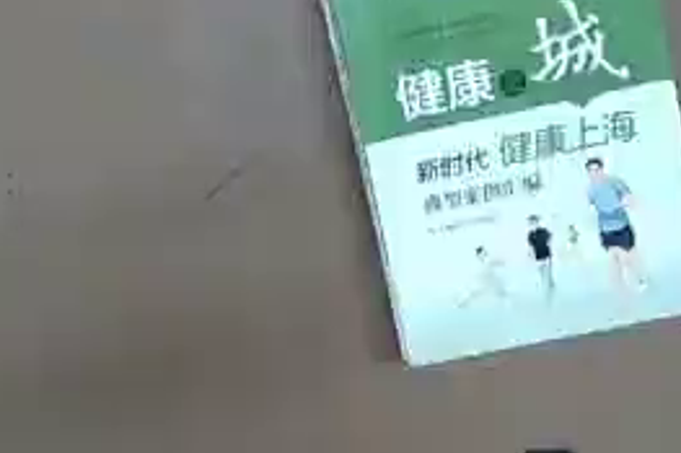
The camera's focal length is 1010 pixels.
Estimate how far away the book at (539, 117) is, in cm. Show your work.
Real span ≈ 17.4 cm
Endpoints: (359, 154), (674, 90)
Span in the image = √((674 - 359)² + (154 - 90)²) = 321 px
Distance = focal length · real span / span in the image = 1010 · 17.4 / 321 = 54.7 cm
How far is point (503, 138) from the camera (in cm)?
54.4
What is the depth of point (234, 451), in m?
0.59
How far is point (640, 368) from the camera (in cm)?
59.1
